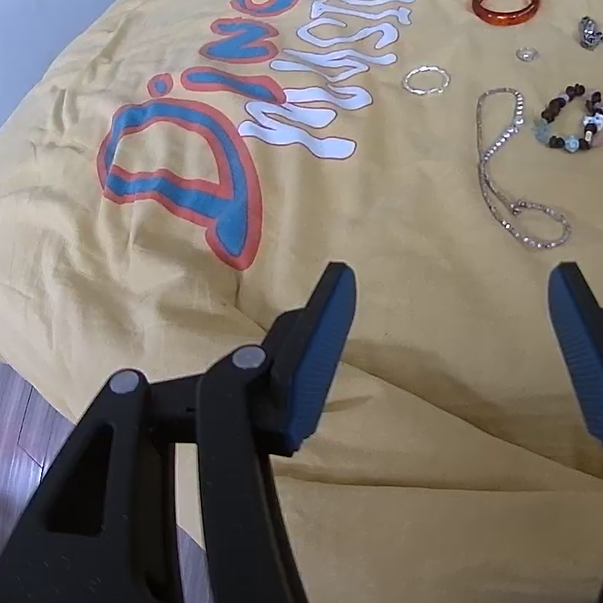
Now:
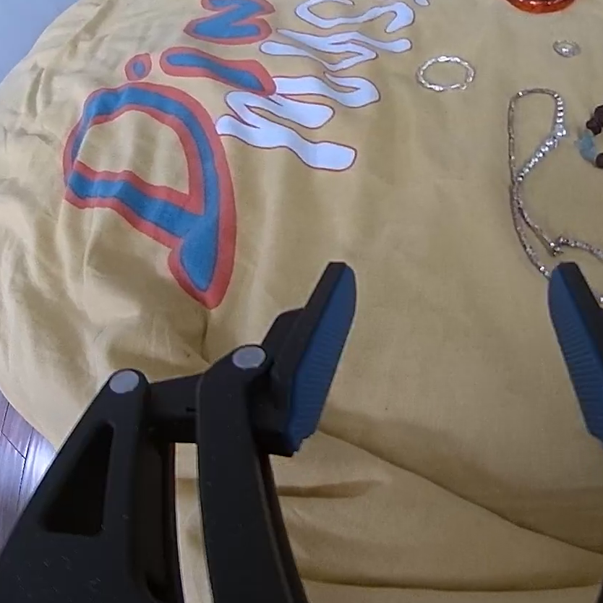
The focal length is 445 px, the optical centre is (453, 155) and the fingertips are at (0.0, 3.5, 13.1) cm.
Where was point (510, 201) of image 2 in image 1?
[478, 175]
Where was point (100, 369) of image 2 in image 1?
[148, 324]
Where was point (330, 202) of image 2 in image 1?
[337, 183]
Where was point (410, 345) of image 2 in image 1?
[402, 286]
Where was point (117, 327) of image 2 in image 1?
[162, 289]
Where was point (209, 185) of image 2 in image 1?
[236, 176]
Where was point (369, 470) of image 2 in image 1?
[368, 386]
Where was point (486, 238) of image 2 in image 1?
[460, 204]
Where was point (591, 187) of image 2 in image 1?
[545, 163]
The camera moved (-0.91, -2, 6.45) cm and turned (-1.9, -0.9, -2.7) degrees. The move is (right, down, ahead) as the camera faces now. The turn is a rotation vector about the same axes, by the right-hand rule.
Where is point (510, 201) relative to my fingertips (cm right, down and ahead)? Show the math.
Match in image 1: (478, 175)
Lens distortion: small
With the camera's turn undone = (478, 175) rotated by (1.9, 0.9, 2.7) degrees = (484, 162)
Disparity in y = 162 - 201 = -39 px
Pixels from centre = 162 - 155 = 7 px
Depth = (focal length * move down - pixels from centre * move ahead) / disparity = (445 * (-2) - 7 * 6.45) / (-39) = (-890 - 45.15) / (-39) = -935.15 / (-39) = 24.0 cm
Right of the camera = (x - centre x) * depth / focal length = (510 - 453) * 24.0 / 445 = 3.1 cm
Down from the camera = (y - centre y) * depth / focal length = (201 - 155) * 24.0 / 445 = 2.5 cm
Offset = (right, down, depth) - fingertips = (3.1, 2.5, 24.0) - (0.0, 3.5, 13.1) = (3.1, -1.0, 10.9) cm
Between the fingers? no
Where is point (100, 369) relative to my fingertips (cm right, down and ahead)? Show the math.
Match in image 1: (148, 324)
Lens distortion: too large to triangulate
Depth by eye ≈ 14.7 cm
Right of the camera ≈ -17.3 cm
Down from the camera ≈ 10.4 cm
Offset = (right, down, depth) - fingertips = (-17.3, 10.4, 14.7) - (0.0, 3.5, 13.1) = (-17.3, 6.9, 1.6) cm
Between the fingers? no
